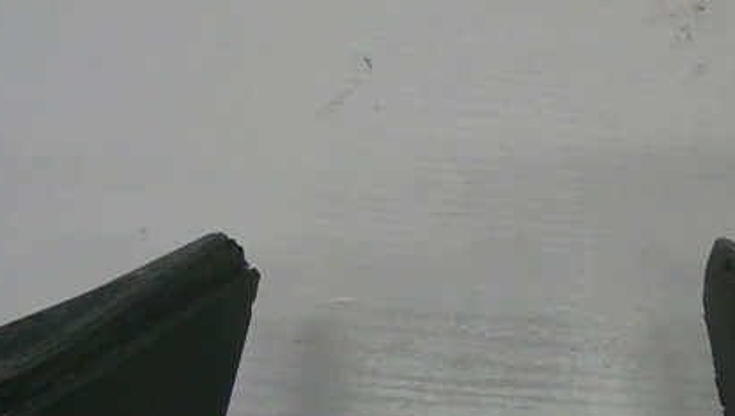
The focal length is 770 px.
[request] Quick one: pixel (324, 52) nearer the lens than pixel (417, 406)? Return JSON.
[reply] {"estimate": false}
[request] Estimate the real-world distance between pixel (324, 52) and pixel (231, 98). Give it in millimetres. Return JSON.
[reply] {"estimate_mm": 29}
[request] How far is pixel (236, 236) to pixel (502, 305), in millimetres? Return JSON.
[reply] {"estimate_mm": 71}
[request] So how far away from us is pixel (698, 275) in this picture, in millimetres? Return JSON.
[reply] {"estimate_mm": 178}
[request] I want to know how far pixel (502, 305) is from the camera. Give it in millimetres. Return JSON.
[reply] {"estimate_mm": 185}
